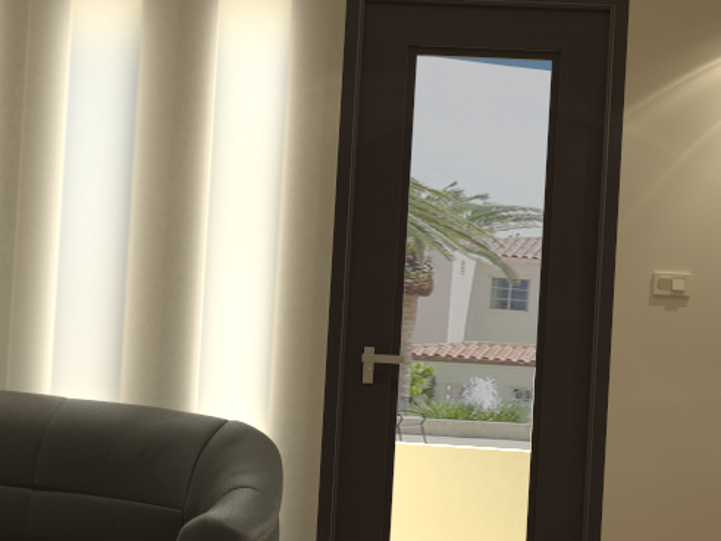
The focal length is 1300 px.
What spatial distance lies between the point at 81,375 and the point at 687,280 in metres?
2.20

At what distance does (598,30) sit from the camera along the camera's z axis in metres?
4.67

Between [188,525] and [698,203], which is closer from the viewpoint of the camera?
[188,525]

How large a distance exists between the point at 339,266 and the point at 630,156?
43.6 inches

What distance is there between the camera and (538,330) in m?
4.64

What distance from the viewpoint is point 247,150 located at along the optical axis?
15.5 ft

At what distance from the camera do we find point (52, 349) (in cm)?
476

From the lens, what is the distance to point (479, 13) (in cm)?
472

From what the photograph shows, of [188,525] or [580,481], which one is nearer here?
[188,525]

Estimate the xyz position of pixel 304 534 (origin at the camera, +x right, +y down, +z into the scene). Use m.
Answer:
(-0.20, 0.94, 4.62)

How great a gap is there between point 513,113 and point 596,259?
61 cm

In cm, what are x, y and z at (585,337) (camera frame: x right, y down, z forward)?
(80, 24, 460)

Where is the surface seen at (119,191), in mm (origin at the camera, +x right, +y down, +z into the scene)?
(-867, -282, 4769)

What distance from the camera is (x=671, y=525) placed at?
14.8 ft

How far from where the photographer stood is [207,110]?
4.75 metres

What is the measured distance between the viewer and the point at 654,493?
4524mm

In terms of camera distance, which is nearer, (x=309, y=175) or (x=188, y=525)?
(x=188, y=525)

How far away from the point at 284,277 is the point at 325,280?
149 millimetres

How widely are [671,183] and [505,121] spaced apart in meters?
0.63

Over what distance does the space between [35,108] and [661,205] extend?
2.28 meters

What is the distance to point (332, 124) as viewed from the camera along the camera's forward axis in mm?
4704
